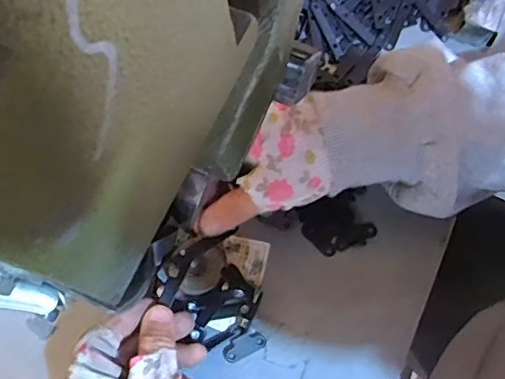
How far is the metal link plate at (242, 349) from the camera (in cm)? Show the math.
Endpoints: (223, 356), (264, 336)
Physical size ≈ 3.1 cm
Apparent size = sqrt((264 - 223)^2 + (356 - 336)^2) = 46 px
Focal length ≈ 520 px
Distance = focal length * physical size / apparent size = 520 * 3.1 / 46 = 35.0 cm
